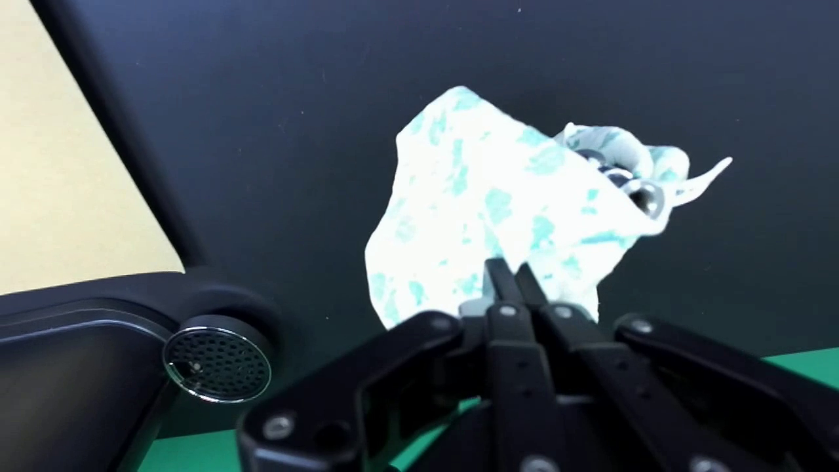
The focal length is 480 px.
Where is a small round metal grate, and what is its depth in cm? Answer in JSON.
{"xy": [217, 364], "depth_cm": 41.1}
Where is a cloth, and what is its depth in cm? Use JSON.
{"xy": [499, 195], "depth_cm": 16.5}
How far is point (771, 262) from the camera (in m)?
0.40
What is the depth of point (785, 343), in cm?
45.0
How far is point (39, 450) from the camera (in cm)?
31.6
